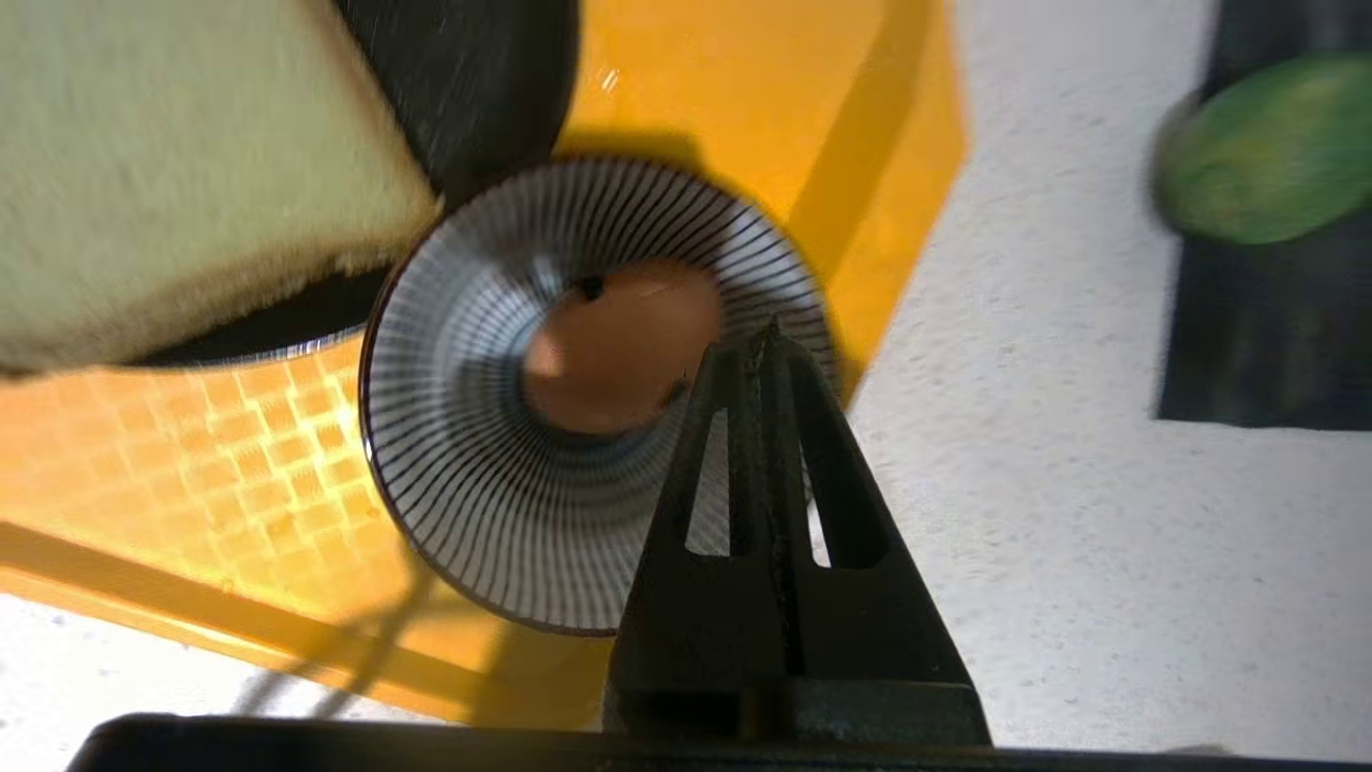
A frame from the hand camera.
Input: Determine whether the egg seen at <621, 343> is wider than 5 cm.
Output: No
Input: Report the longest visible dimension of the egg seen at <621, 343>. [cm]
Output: Approximately 5.6 cm.
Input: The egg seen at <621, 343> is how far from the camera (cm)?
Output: The camera is 17.5 cm from the egg seen at <621, 343>.
